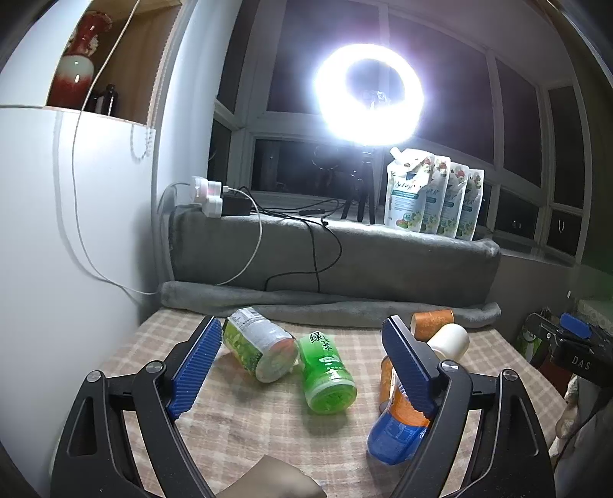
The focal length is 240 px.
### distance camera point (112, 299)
About 13.0 inches.

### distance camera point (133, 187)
About 14.4 inches.

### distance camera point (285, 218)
About 18.5 inches.

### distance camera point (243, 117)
About 39.4 inches.

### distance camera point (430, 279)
About 18.8 inches.

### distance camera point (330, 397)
About 9.6 inches.

